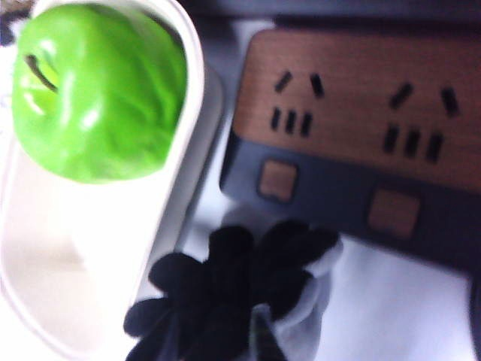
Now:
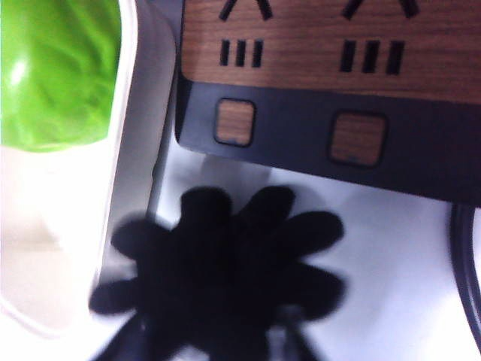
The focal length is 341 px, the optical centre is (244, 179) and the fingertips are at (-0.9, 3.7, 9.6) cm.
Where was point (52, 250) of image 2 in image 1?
[77, 270]
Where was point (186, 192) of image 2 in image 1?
[216, 231]
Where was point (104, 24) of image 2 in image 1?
[170, 84]
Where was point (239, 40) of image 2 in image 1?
[290, 111]
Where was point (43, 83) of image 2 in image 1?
[112, 131]
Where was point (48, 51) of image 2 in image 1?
[121, 105]
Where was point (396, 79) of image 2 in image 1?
[434, 167]
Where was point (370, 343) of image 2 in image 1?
out of view
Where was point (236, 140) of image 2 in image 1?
[277, 196]
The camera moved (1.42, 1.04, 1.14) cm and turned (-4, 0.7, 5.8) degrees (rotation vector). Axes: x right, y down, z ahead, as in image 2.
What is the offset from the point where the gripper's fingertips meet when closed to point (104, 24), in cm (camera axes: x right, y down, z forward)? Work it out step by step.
Match in image 1: (170, 84)
Lens distortion: small
With the camera's turn undone = (170, 84) rotated by (4, -0.7, -5.8) degrees = (153, 66)
Disparity in x = 153 - 104 = 49 px
Pixels from centre = 153 - 244 = -91 px
Depth = (focal length * move right - pixels from centre * move ahead) / disparity = (341 * 1.42 - (-91) * 1.14) / 49 = (484.22 - (-103.74)) / 49 = 587.96 / 49 = 12.0 cm
Right of the camera = (x - centre x) * depth / focal length = (104 - 244) * 12.0 / 341 = -4.9 cm
Down from the camera = (y - centre y) * depth / focal length = (24 - 179) * 12.0 / 341 = -5.5 cm
From the fingertips = (right, down, depth) - fingertips = (-4.9, -5.5, 12.0) - (-0.9, 3.7, 9.6) = (-4.0, -9.2, 2.4) cm
Between the fingers? no
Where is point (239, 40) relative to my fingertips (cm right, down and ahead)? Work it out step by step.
Match in image 1: (290, 111)
Lens distortion: small
With the camera's turn undone = (290, 111) rotated by (4, -0.7, -5.8) degrees = (278, 82)
Disparity in y = 82 - 40 = 42 px
Pixels from centre = 82 - 179 = -97 px
Depth = (focal length * move down - pixels from centre * move ahead) / disparity = (341 * 1.04 - (-97) * 1.14) / 42 = (354.64 - (-110.58)) / 42 = 465.22 / 42 = 11.1 cm
Right of the camera = (x - centre x) * depth / focal length = (239 - 244) * 11.1 / 341 = -0.2 cm
Down from the camera = (y - centre y) * depth / focal length = (40 - 179) * 11.1 / 341 = -4.5 cm
From the fingertips = (right, down, depth) - fingertips = (-0.2, -4.5, 11.1) - (-0.9, 3.7, 9.6) = (0.7, -8.2, 1.5) cm
Between the fingers? no
